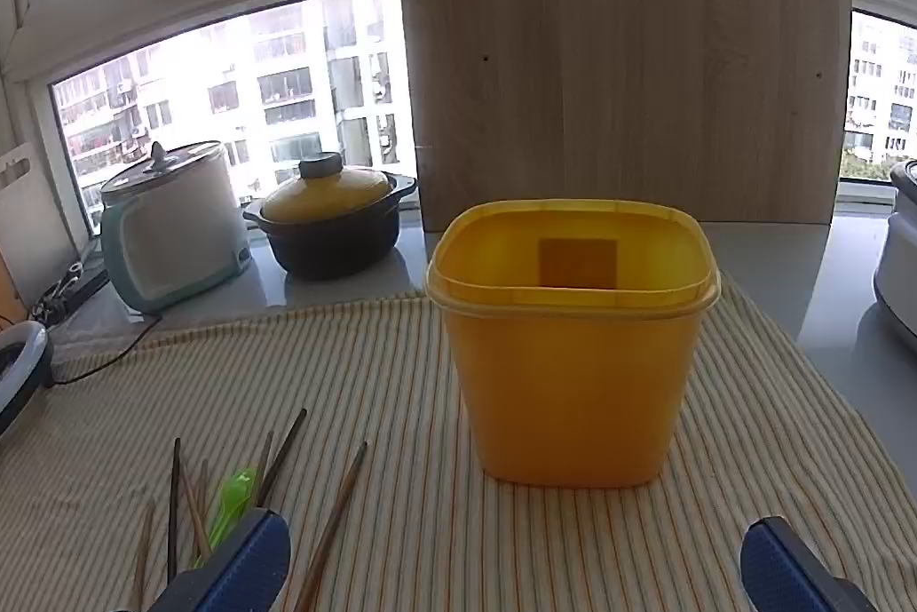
[request] What horizontal direction, left or right, takes the yellow lid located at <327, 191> to the yellow plastic container located at <573, 307> in this picture?
a: left
b: right
[reply] b
[request] hey, quick one: if someone slid the yellow lid over to the yellow plastic container located at <573, 307>, would it be getting closer to the camera or farther from it?
a: farther
b: closer
[reply] b
[request] I need the image direction: is the yellow plastic container located at <573, 307> up or down from the yellow lid in this shot?
a: up
b: down
[reply] b
[request] Does the yellow plastic container located at <573, 307> come in narrower than 220 mm?
a: No
b: Yes
[reply] b
